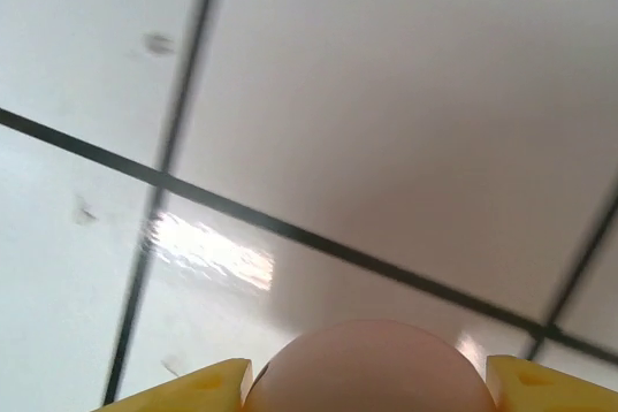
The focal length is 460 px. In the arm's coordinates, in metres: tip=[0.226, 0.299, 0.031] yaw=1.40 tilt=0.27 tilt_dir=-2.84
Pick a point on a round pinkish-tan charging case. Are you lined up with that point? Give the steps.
Round pinkish-tan charging case: pixel (371, 390)
Spot straight below the gripper: (370, 384)
Gap right in the image ≈ 0.002 m
Gap up in the image ≈ 0.008 m
Image right, in the arm's axes = (cos(yaw), sin(yaw)) = (cos(1.40), sin(1.40)) = (0.170, 0.985)
Image up, in the arm's axes = (-sin(yaw), cos(yaw)) = (-0.985, 0.170)
Move = gap right × image right + gap up × image up = 0.002 × (0.170, 0.985) + 0.008 × (-0.985, 0.170) = (-0.008, 0.003) m
New position = tip + move = (0.226, 0.299) + (-0.008, 0.003) = (0.218, 0.302) m
Length of the move = √((-0.008)² + 0.003²) = 0.009 m
Lined up (within 0.02 m)? 0.009 < 0.02, so yes
